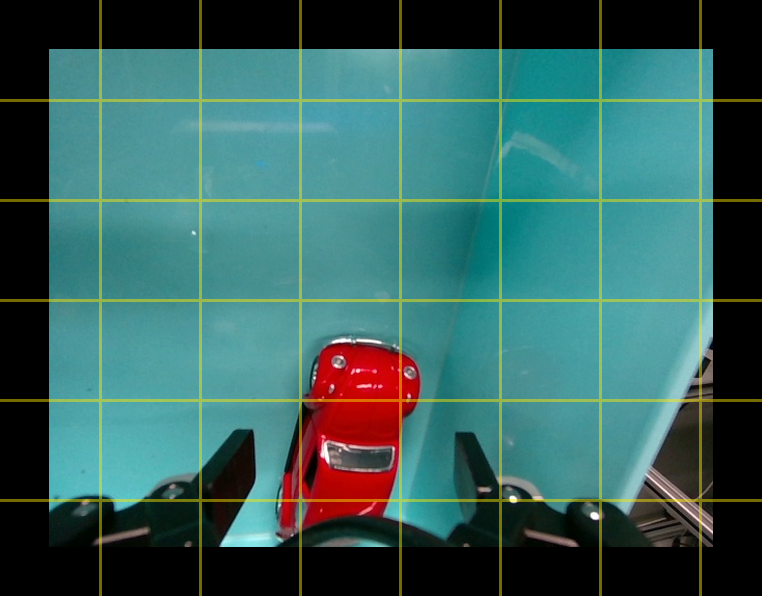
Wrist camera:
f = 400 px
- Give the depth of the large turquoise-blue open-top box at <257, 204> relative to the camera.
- 147 mm
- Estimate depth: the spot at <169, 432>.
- 177 mm
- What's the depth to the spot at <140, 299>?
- 151 mm
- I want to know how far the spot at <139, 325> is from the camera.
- 155 mm
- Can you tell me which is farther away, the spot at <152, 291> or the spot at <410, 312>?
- the spot at <410, 312>
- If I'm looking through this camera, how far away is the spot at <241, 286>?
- 158 mm
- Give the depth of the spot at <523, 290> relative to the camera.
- 150 mm
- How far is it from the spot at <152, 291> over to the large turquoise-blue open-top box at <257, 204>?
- 52 mm
